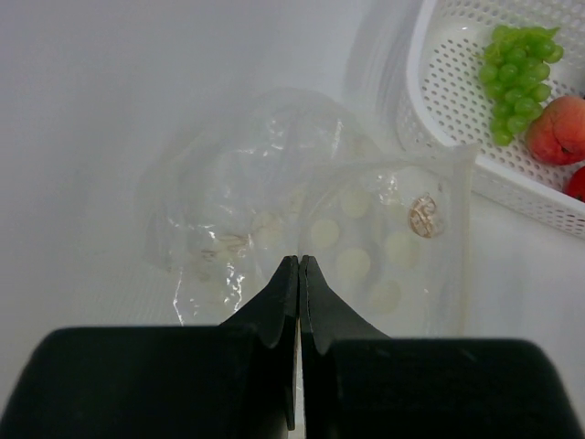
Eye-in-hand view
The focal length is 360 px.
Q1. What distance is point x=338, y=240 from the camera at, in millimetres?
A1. About 370 mm.

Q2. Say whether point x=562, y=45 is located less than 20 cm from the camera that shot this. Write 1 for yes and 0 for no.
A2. 0

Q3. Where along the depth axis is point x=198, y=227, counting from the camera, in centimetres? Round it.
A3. I'd say 33 cm.

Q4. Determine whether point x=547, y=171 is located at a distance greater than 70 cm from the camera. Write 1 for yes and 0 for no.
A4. 0

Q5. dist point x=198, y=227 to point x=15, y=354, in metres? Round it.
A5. My estimate is 0.17 m.

